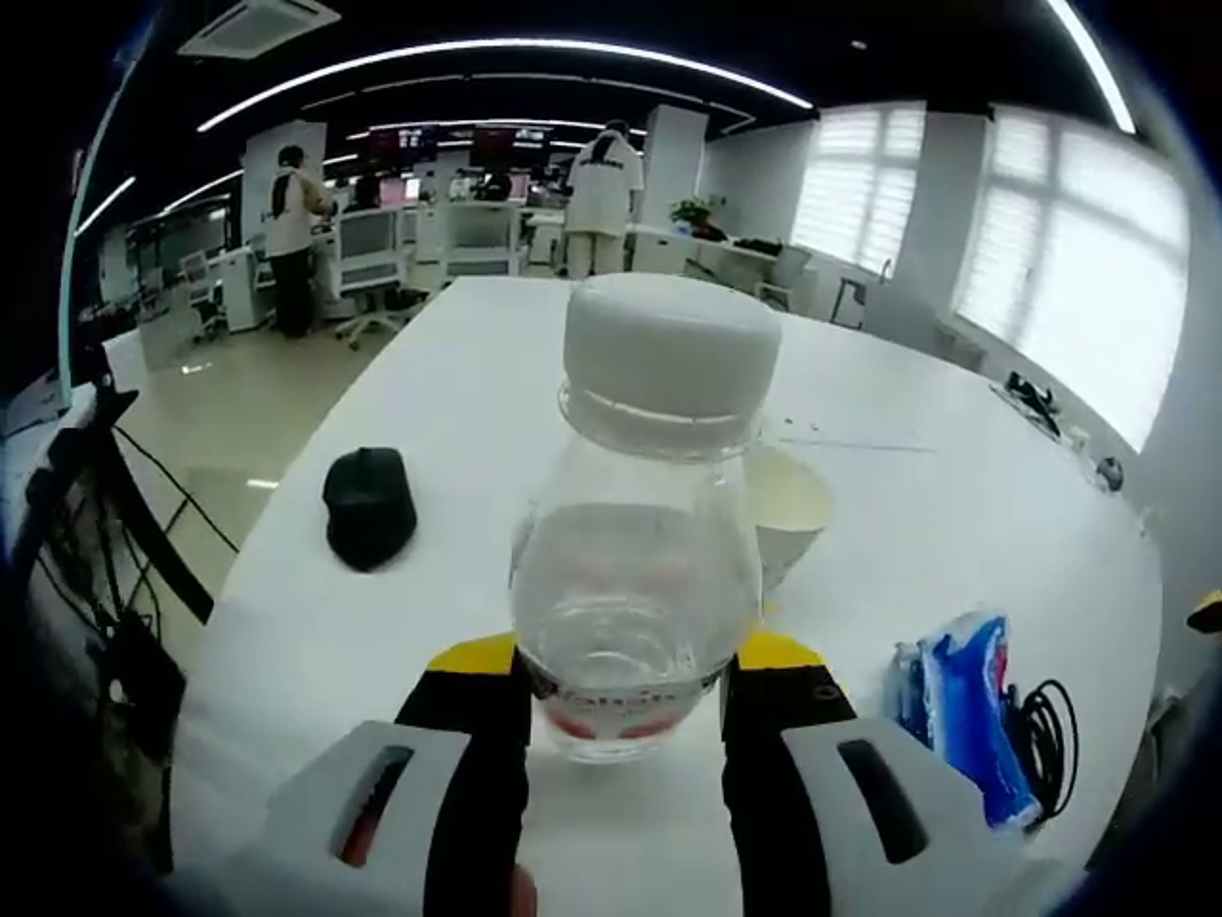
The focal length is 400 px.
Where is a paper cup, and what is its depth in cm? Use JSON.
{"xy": [787, 495], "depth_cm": 19.2}
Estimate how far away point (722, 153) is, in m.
5.348
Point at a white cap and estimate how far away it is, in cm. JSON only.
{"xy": [669, 354], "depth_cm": 5.0}
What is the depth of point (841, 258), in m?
3.236
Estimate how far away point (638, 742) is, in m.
0.097
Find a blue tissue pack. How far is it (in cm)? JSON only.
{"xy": [927, 686], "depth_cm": 13.6}
